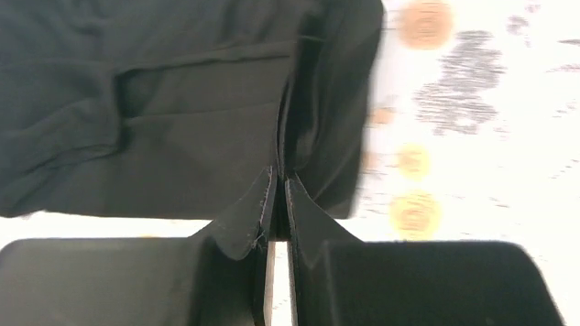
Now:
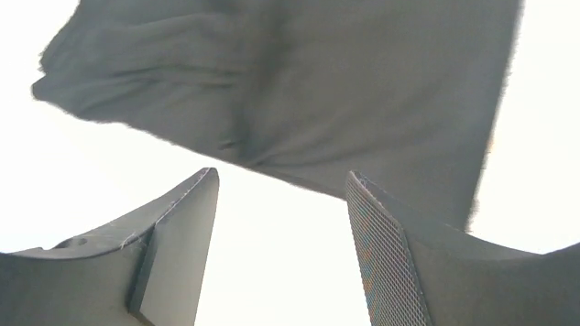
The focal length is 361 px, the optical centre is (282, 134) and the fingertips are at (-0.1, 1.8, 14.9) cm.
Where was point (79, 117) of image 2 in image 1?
[8, 216]
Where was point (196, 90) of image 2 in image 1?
[88, 165]
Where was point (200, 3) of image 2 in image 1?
[71, 93]
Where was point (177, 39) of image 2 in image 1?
[63, 128]
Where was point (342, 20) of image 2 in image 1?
[174, 76]
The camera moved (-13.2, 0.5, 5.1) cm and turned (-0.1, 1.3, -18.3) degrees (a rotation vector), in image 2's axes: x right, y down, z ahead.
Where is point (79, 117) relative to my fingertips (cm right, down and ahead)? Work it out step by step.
Match in image 1: (8, 216)
Lens distortion: small
Corrected for the turn = (8, 216) rotated by (0.1, -1.3, 18.3) degrees = (-17, 124)
Shift in x = -17 − 79 = -96 px
Pixels from centre = -17 − 282 = -299 px
Depth = (focal length × move right − pixels from centre × move ahead) ÷ shift = (361 × (-13.2) − (-299) × 5.1) ÷ (-96) = (-4765.2 − (-1524.9)) ÷ (-96) = -3240.3 ÷ (-96) = 33.8 cm
Right of the camera ≈ -19.2 cm
Down from the camera ≈ -1.6 cm
Offset = (right, down, depth) − fingertips = (-19.2, -1.6, 33.8) − (-0.1, 1.8, 14.9) = (-19.1, -3.4, 18.9) cm
Between the fingers? no
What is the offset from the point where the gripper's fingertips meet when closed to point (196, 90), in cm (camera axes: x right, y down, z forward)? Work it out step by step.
Match in image 1: (88, 165)
Lens distortion: small
Corrected for the turn = (88, 165) rotated by (0.1, -1.3, 18.3) degrees = (78, 100)
Shift in x = 78 − 196 = -118 px
Pixels from centre = 78 − 282 = -204 px
Depth = (focal length × move right − pixels from centre × move ahead) ÷ shift = (361 × (-13.2) − (-204) × 5.1) ÷ (-118) = (-4765.2 − (-1040.4)) ÷ (-118) = -3724.8 ÷ (-118) = 31.6 cm
Right of the camera = (x − centre x) × depth ÷ focal length = (196 − 282) × 31.6 ÷ 361 = -7.5 cm
Down from the camera = (y − centre y) × depth ÷ focal length = (90 − 134) × 31.6 ÷ 361 = -3.9 cm
Offset = (right, down, depth) − fingertips = (-7.5, -3.9, 31.6) − (-0.1, 1.8, 14.9) = (-7.4, -5.7, 16.7) cm
Between the fingers? no
